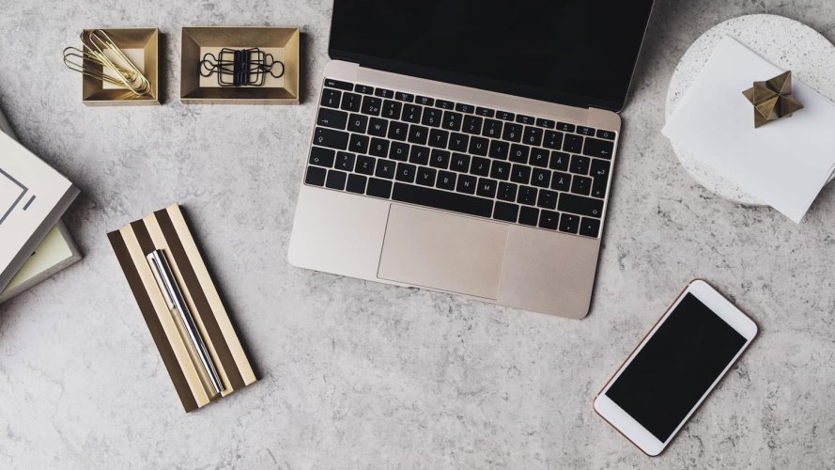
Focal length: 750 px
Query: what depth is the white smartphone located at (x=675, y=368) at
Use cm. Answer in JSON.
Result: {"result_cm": 69}
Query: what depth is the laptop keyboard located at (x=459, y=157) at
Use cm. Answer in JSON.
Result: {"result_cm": 69}
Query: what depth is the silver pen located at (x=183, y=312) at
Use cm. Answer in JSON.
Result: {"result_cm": 68}
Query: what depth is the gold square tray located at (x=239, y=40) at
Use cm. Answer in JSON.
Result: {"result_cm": 71}
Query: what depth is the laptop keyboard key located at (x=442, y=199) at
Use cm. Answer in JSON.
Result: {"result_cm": 69}
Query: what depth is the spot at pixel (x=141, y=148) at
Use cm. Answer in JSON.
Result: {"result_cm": 72}
